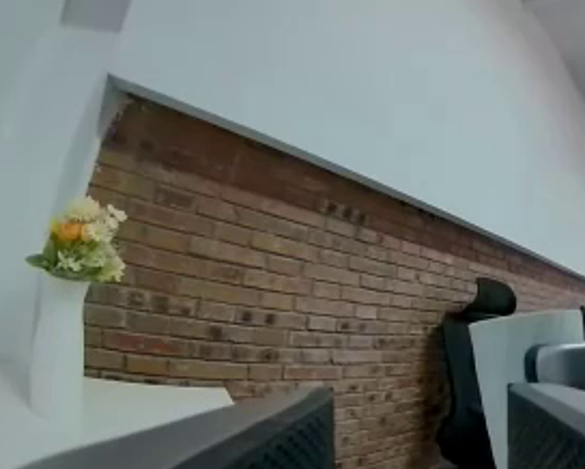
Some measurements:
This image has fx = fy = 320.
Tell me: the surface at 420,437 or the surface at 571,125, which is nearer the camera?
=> The surface at 420,437.
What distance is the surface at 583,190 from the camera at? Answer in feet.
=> About 6.1ft.
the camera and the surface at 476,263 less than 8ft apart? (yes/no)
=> Yes.
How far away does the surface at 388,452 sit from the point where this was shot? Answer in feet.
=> About 4.1ft.
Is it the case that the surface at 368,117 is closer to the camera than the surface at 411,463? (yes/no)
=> Yes.
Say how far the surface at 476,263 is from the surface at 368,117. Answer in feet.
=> About 3.2ft.
